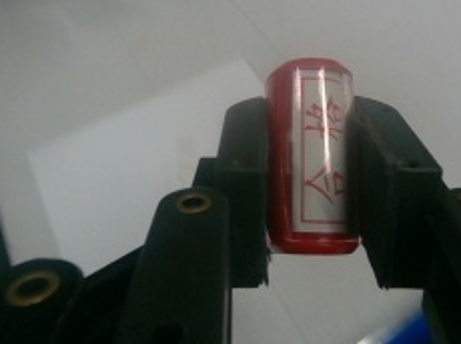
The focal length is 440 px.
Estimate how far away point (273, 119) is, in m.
0.10
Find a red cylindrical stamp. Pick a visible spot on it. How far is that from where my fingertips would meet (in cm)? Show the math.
Where the fingertips would meet: pixel (304, 134), depth ≈ 11.2 cm
Red cylindrical stamp: pixel (309, 85), depth ≈ 10.0 cm
Ahead = object depth - fingertip depth = 10.0 - 11.2 = -1.2 cm
Right of the fingertips ≈ 0.0 cm
Down from the fingertips ≈ -1.2 cm
Total distance = sqrt(ahead^2 + right^2 + down^2) = sqrt((-1.2)^2 + 0.0^2 + (-1.2)^2) = 1.7 cm
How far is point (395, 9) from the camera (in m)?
0.35
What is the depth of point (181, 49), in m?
0.32
